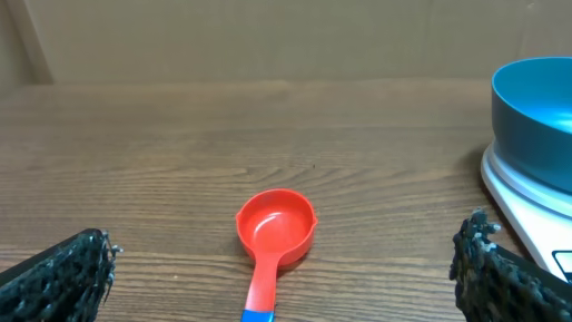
Operator: Could you say whether the blue bowl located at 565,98 or the scoop located at 276,220 is closer to the end effector tips?
Robot: the scoop
